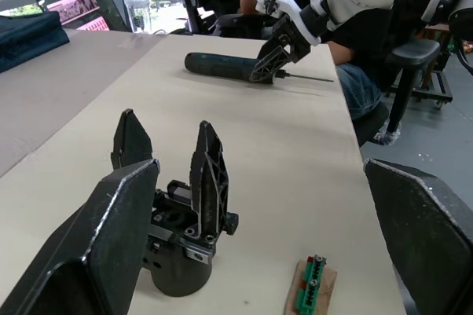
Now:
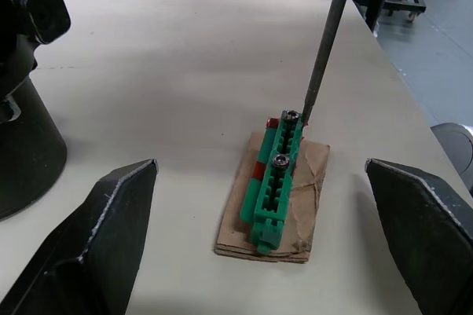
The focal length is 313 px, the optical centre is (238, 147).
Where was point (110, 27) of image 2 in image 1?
hidden
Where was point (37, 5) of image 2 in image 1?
[234, 227]
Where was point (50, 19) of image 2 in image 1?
[235, 228]
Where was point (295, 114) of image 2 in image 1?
[321, 258]
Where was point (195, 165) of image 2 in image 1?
[272, 276]
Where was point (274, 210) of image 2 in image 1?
[310, 305]
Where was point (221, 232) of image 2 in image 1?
[286, 311]
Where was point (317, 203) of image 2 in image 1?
[328, 301]
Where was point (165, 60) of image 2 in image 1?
[252, 207]
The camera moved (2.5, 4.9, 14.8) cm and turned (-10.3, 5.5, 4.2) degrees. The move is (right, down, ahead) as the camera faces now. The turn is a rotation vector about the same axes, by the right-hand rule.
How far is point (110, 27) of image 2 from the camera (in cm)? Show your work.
Match in image 1: hidden, so can't triangulate
Depth by eye ~ 18.3 cm
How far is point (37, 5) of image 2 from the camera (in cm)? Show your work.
Match in image 1: (234, 227)
Lens distortion: small
With the camera's turn undone = (234, 227) rotated by (10.3, -5.5, -4.2) degrees = (208, 171)
Parallax in x = 208 - 37 = 171 px
Pixels from centre = 208 - 238 = -30 px
Depth = (focal length * move right - pixels from centre * move ahead) / parallax = (313 * 2.5 - (-30) * 14.8) / 171 = (782.5 - (-444)) / 171 = 1226.5 / 171 = 7.2 cm
